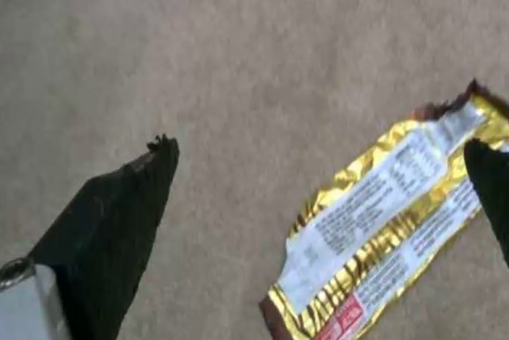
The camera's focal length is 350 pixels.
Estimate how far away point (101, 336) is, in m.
0.078
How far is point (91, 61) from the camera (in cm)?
28.7
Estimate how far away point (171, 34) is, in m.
0.300
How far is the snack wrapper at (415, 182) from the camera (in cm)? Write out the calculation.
Actual size ≈ 19.3 cm
Endpoints: (272, 337), (496, 96)
Apparent size = √((496 − 272)² + (337 − 96)²) = 329 px
Depth = focal length × actual size / apparent size = 350 × 19.3 / 329 = 20.5 cm
